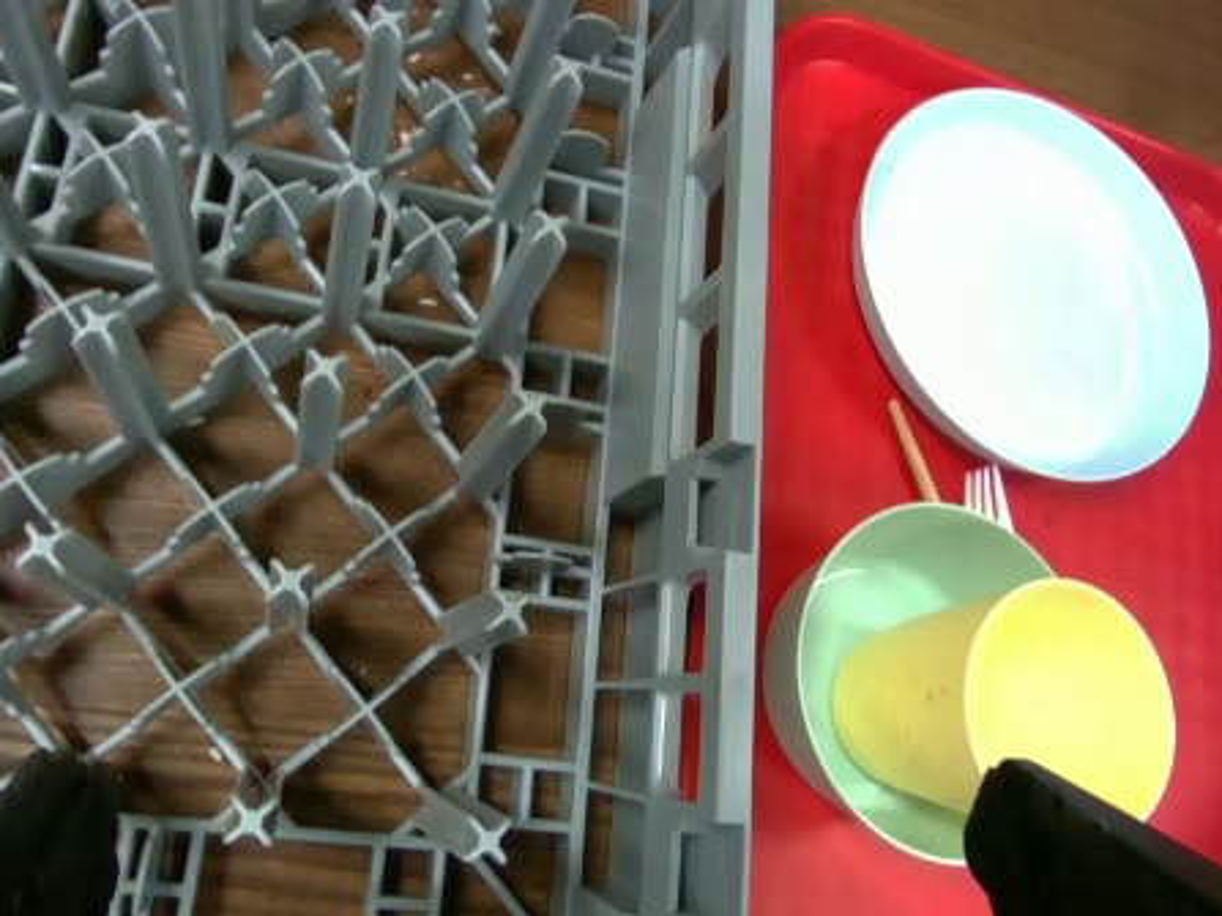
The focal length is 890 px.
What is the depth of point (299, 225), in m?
0.300
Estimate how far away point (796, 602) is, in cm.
30.7
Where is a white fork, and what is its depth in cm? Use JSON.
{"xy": [980, 488], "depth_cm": 36.7}
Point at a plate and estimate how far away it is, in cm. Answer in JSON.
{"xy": [1029, 285], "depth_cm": 40.1}
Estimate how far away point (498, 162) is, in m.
0.338
